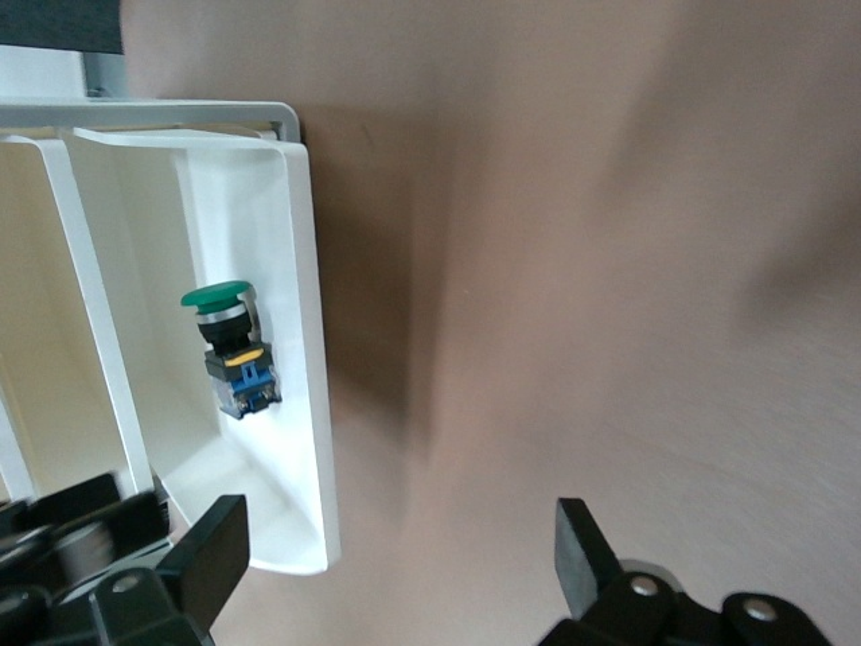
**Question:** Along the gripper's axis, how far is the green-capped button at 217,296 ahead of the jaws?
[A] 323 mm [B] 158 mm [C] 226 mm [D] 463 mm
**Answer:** B

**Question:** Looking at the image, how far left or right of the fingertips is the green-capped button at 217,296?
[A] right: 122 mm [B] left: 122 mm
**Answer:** B

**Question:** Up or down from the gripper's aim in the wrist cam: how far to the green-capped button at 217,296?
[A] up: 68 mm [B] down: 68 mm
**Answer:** A

